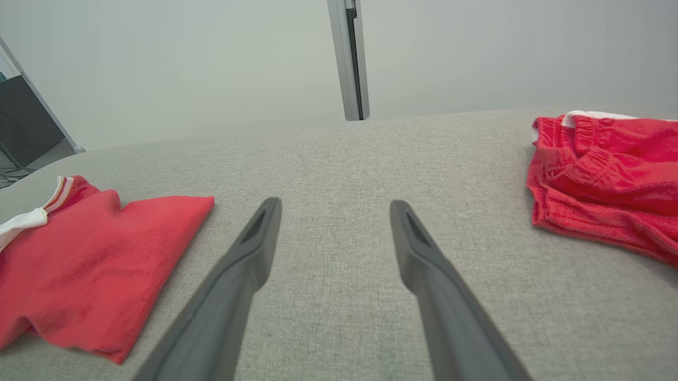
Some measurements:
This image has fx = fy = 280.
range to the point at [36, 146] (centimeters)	150.0
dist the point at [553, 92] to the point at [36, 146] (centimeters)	235.4
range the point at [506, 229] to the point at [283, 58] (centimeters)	62.5
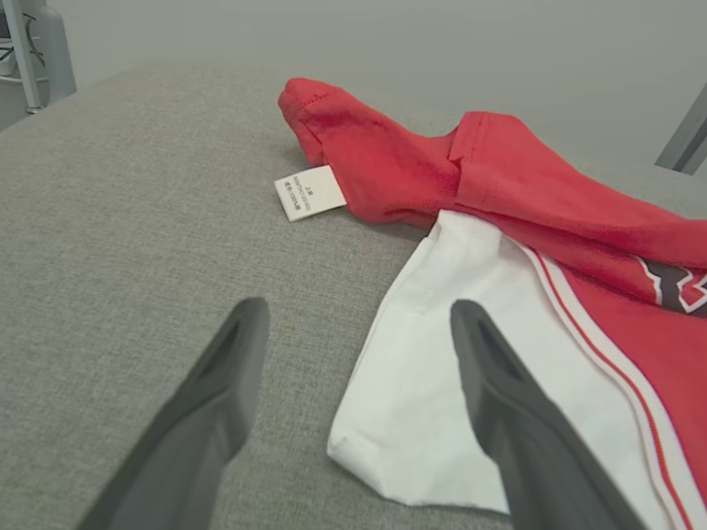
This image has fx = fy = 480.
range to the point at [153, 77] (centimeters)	39.2
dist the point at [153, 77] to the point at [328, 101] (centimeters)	19.7
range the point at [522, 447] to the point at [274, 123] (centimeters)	30.7
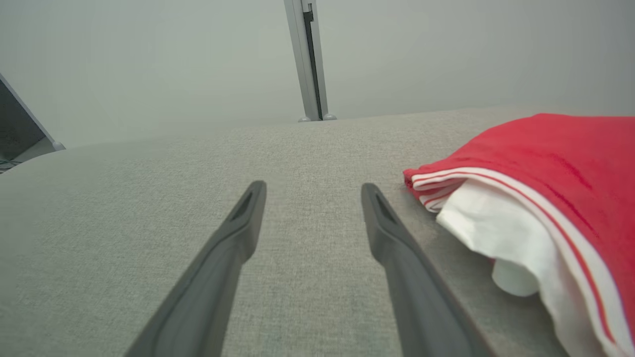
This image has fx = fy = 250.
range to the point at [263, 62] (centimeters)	60.5
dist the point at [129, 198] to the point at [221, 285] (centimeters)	26.9
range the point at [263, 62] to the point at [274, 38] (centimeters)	6.3
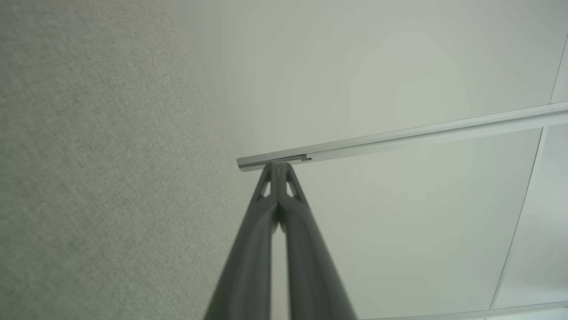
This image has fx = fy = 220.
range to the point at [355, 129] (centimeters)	69.3
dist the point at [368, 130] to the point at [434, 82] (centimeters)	21.6
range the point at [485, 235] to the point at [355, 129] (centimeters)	58.8
